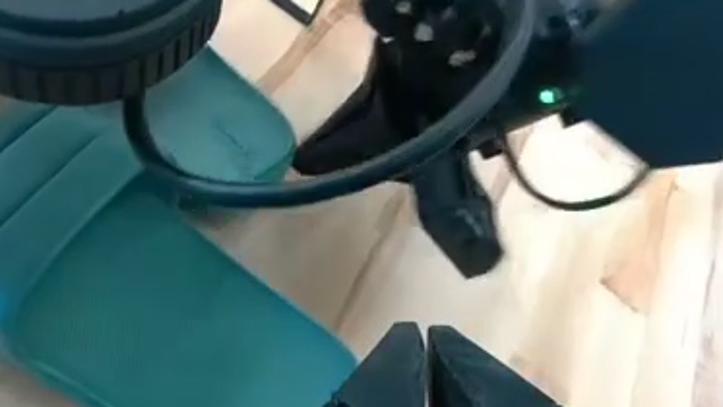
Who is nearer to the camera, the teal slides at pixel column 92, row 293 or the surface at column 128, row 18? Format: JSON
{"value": "surface at column 128, row 18"}
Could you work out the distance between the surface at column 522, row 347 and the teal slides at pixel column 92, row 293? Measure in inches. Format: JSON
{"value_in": 9.5}
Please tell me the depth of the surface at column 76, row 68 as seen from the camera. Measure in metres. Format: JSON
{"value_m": 0.138}
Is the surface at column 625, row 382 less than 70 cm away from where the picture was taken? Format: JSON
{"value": true}
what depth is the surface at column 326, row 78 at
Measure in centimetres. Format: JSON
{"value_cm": 42.3}
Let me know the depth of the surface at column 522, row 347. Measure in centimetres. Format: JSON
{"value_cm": 36.8}
